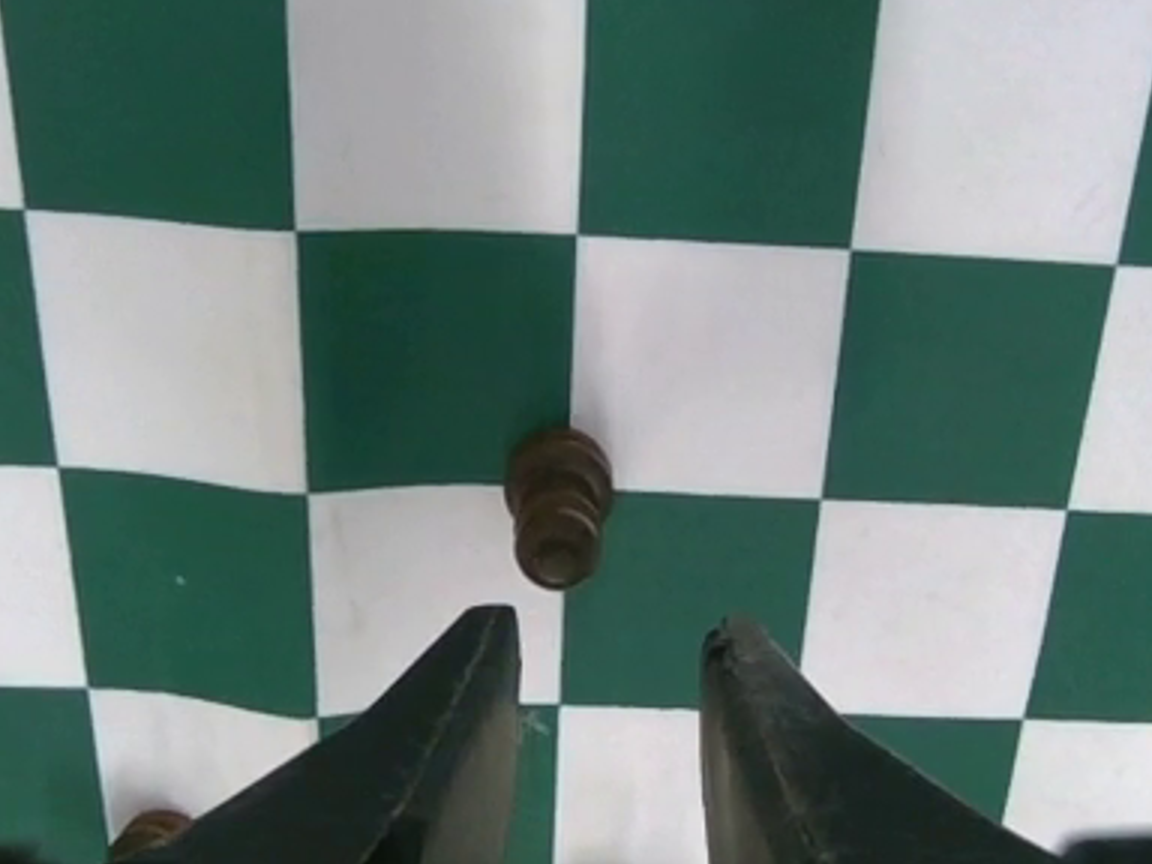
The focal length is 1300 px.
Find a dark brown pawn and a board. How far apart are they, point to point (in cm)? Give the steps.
Dark brown pawn: at (559, 484), depth ≈ 17.5 cm
Board: at (265, 118), depth ≈ 16.7 cm
Difference across the image ≈ 6.0 cm
Depth difference = 17.5 - 16.7 = 0.8 cm
Distance = √(difference across the image² + depth difference²) = √(6.0² + 0.8²) = 6.1 cm
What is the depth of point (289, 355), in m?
0.180
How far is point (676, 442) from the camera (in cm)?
18.7
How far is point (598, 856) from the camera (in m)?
0.216
